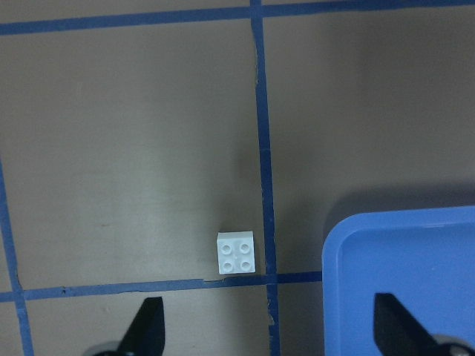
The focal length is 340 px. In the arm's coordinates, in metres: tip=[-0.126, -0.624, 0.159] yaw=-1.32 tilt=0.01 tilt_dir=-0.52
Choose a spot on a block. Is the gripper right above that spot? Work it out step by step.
Block: at (234, 245)
Where the gripper would land: (252, 223)
Gap right in the picture ≈ -0.017 m
Gap up in the picture ≈ -0.014 m
Picture right, in the arm's axes = (cos(yaw), sin(yaw)) = (cos(-1.32), sin(-1.32)) = (0.248, -0.969)
Picture up, in the arm's axes = (-sin(yaw), cos(yaw)) = (0.969, 0.248)
Move = gap right · picture right + gap up · picture up = -0.017 · (0.248, -0.969) + (-0.014) · (0.969, 0.248) = (-0.018, 0.013) m
New position = tip + move = (-0.126, -0.624) + (-0.018, 0.013) = (-0.144, -0.611) m
Distance to move = √((-0.018)² + 0.013²) = 0.022 m
Lined up (within 0.02 m)? 0.022 ≥ 0.02, so no
